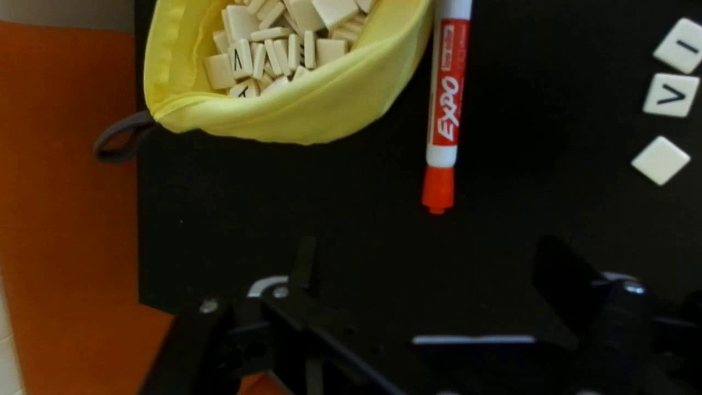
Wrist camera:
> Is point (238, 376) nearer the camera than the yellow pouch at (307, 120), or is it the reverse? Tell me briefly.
Going with point (238, 376).
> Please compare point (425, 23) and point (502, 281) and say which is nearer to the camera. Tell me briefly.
Going with point (425, 23).
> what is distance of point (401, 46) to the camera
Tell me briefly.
0.179 meters.
